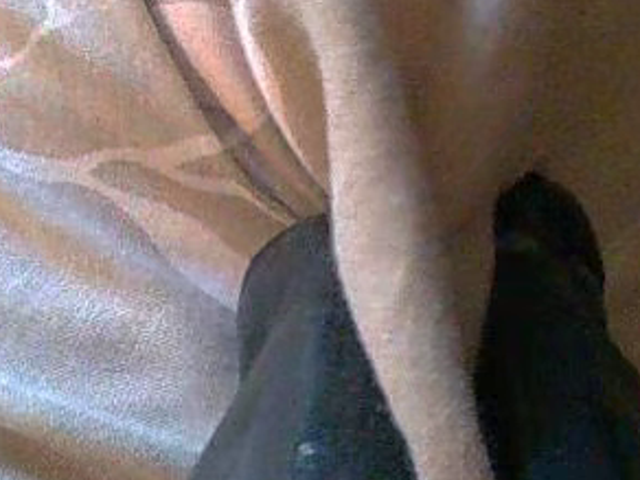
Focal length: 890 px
Which of pixel [121, 60] and pixel [426, 340] is at the greater distance from the camera?
Pixel [121, 60]
need distance pixel [158, 229] to pixel [121, 60]
[m]
0.019 m
Distance of pixel [226, 270] relative to pixel [481, 340] in m?
0.035 m
Distance of pixel [277, 277] from the lens in m?
0.069 m
pixel [417, 244] further from lens than pixel [158, 229]
Yes or no?
No
